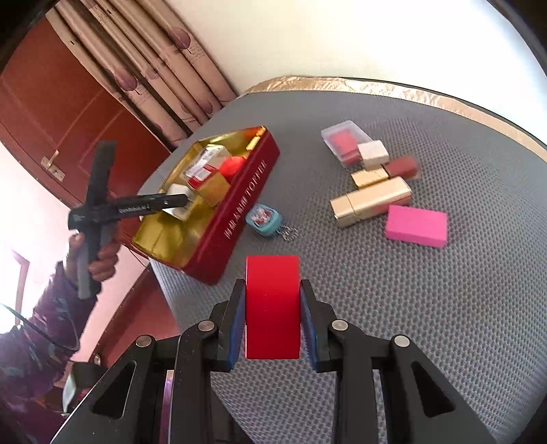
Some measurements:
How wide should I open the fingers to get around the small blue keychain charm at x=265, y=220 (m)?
0.029m

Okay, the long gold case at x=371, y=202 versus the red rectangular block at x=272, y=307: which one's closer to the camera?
The red rectangular block

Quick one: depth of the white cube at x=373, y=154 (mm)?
201mm

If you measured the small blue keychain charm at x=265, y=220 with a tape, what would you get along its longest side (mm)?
58mm

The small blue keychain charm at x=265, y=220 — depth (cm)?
23.1cm

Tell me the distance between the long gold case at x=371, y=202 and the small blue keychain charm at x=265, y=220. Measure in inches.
4.5in

